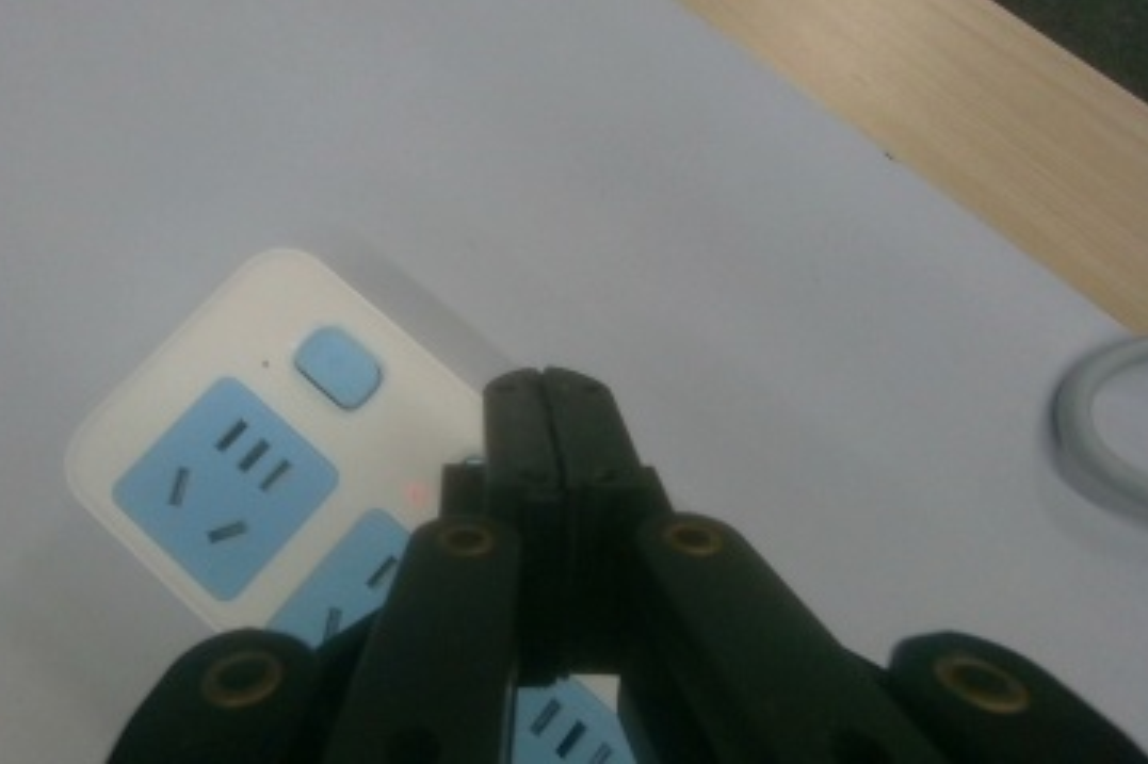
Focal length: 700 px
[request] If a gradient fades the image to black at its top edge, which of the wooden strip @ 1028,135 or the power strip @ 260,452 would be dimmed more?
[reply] The wooden strip
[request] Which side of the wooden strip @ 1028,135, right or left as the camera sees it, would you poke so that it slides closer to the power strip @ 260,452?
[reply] Right
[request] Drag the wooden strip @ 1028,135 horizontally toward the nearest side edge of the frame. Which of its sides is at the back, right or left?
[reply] Left
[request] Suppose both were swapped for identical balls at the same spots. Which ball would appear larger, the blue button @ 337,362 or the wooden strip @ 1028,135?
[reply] The blue button
